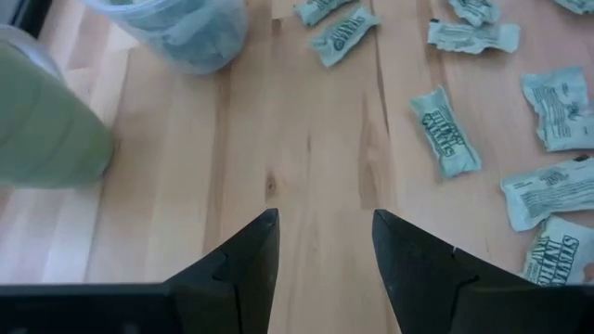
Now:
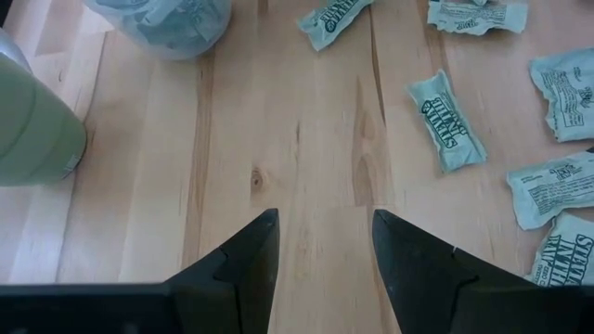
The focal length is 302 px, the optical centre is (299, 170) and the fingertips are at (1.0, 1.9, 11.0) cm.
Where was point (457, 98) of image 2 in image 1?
[454, 111]
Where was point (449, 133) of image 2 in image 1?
[447, 143]
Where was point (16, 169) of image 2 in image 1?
[52, 173]
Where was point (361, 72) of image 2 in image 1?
[367, 87]
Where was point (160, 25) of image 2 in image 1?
[184, 44]
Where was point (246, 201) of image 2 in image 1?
[261, 205]
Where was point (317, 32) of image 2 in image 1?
[327, 50]
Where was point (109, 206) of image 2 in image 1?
[134, 209]
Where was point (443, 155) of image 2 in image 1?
[442, 163]
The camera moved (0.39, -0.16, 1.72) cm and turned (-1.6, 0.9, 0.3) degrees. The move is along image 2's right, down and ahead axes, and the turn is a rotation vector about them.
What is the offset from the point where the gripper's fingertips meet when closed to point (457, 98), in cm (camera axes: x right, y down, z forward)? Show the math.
Same point in image 1: (454, 111)
Lens distortion: small
Without the rotation = (454, 111) rotated by (1.6, -0.9, -0.3) degrees = (449, 102)
Parallax in x = 449 - 457 = -8 px, too small to triangulate
Estimated depth: about 18.3 cm
Right of the camera = (x - centre x) * depth / focal length = (457 - 299) * 18.3 / 302 = 9.6 cm
Down from the camera = (y - centre y) * depth / focal length = (98 - 170) * 18.3 / 302 = -4.4 cm
From the fingertips = (right, down, depth) - fingertips = (9.6, -4.4, 18.3) - (1.0, 1.9, 11.0) = (8.6, -6.3, 7.3) cm
If I closed now, would that point be between the fingertips? no
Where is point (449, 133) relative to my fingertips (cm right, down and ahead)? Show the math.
Same point in image 1: (447, 143)
Lens distortion: small
Without the rotation = (447, 143) rotated by (1.6, -0.9, -0.3) degrees = (441, 134)
Parallax in x = 441 - 449 = -8 px, too small to triangulate
Estimated depth: about 16.9 cm
Right of the camera = (x - centre x) * depth / focal length = (449 - 299) * 16.9 / 302 = 8.4 cm
Down from the camera = (y - centre y) * depth / focal length = (133 - 170) * 16.9 / 302 = -2.1 cm
From the fingertips = (right, down, depth) - fingertips = (8.4, -2.1, 16.9) - (1.0, 1.9, 11.0) = (7.4, -4.0, 5.9) cm
If I closed now, would that point be between the fingertips? no
